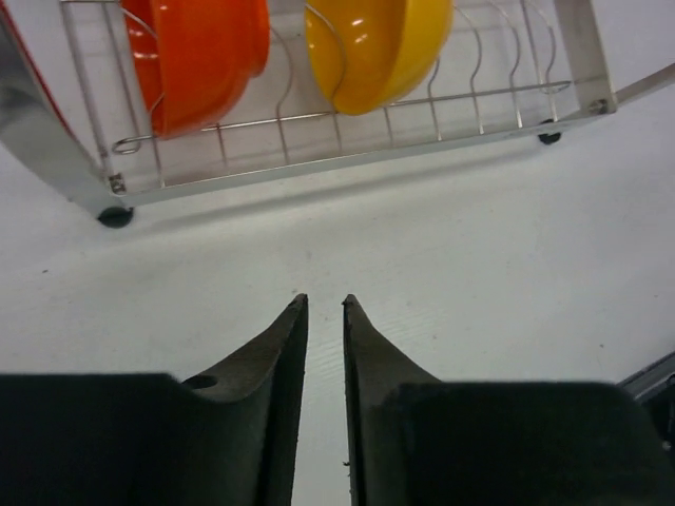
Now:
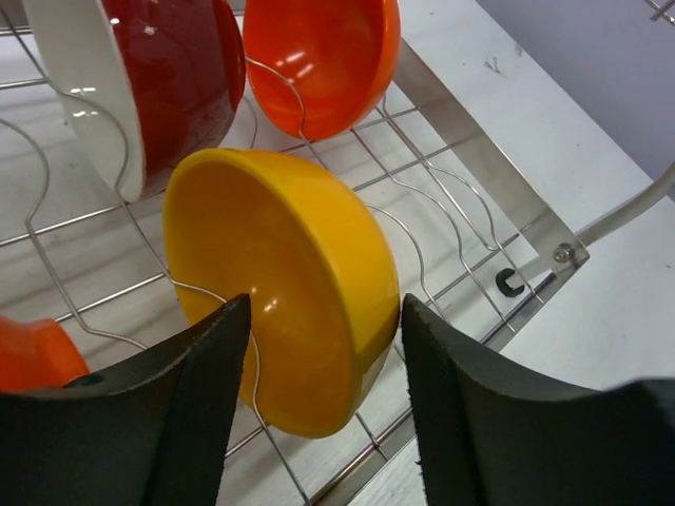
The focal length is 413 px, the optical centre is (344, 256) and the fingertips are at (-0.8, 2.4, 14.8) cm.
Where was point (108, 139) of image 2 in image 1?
out of view
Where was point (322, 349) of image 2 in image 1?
[377, 68]
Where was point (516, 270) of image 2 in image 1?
[556, 120]
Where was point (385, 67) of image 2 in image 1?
out of view
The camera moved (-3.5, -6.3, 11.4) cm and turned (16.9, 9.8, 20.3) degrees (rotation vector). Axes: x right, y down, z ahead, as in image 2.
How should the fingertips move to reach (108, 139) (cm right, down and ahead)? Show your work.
Match in image 1: out of view, so can't triangulate
Estimated depth ≈ 20.2 cm
Right of the camera ≈ -11.7 cm
Down from the camera ≈ -5.8 cm
Offset = (right, down, depth) - fingertips = (-11.7, -5.8, 20.2) - (-0.8, 2.4, 14.8) = (-10.9, -8.2, 5.4) cm
Is that point where the fingertips would close? no
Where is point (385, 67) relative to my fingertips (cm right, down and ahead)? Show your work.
Match in image 1: out of view, so can't triangulate
Estimated depth ≈ 22.1 cm
Right of the camera = (x - centre x) × depth / focal length = (385 - 344) × 22.1 / 413 = 2.2 cm
Down from the camera = (y - centre y) × depth / focal length = (67 - 256) × 22.1 / 413 = -10.1 cm
Offset = (right, down, depth) - fingertips = (2.2, -10.1, 22.1) - (-0.8, 2.4, 14.8) = (3.0, -12.5, 7.3) cm
Is that point where the fingertips would close? no
